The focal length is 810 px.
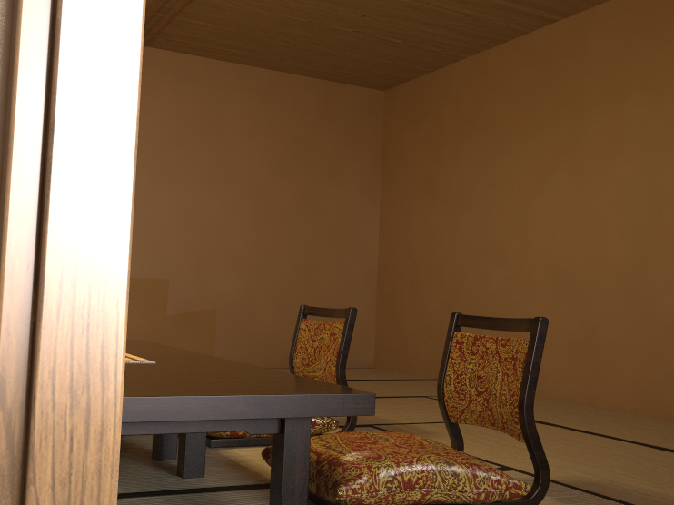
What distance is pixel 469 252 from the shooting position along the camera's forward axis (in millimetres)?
6075

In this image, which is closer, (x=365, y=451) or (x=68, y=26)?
(x=68, y=26)

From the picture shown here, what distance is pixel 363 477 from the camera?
2.03 metres

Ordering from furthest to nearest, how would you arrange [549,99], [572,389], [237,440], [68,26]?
[549,99]
[572,389]
[237,440]
[68,26]

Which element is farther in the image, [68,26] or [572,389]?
[572,389]

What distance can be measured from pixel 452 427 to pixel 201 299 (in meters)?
4.03

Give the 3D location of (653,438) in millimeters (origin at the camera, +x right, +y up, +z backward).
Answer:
(1469, -863, -3766)

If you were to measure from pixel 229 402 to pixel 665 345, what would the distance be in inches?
137

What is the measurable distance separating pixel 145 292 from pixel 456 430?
13.2ft

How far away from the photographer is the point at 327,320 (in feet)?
22.8

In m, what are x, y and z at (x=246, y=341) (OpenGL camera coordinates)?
(-0.74, -0.73, -6.60)

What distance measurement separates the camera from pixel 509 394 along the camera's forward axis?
2.35m

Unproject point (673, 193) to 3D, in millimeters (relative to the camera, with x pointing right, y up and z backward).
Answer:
(1866, 330, -4509)

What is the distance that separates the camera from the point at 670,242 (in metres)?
4.50

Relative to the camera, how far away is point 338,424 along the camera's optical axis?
319cm

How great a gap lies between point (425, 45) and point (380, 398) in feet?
8.88

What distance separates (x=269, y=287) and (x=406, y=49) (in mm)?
2211

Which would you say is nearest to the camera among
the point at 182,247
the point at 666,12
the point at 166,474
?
the point at 166,474

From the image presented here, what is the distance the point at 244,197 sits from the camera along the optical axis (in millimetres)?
6636

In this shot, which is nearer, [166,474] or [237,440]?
[166,474]

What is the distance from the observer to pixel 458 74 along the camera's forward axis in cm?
635

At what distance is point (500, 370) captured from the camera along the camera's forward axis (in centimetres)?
244

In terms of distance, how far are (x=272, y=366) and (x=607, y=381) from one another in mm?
2853
